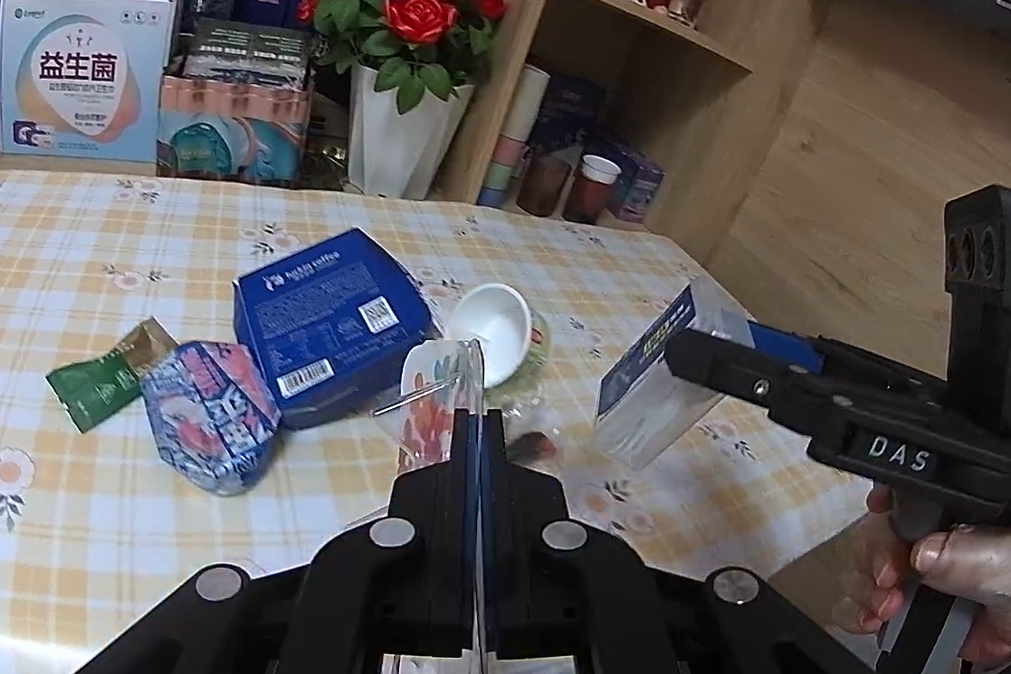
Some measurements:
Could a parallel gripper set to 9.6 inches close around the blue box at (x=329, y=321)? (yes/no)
yes

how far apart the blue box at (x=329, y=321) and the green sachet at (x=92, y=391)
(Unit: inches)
The segment joining the blue box at (x=329, y=321) and the green sachet at (x=92, y=391) has a length of 7.4 inches.

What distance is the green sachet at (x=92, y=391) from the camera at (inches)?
The green sachet at (x=92, y=391) is at a depth of 12.6 inches.

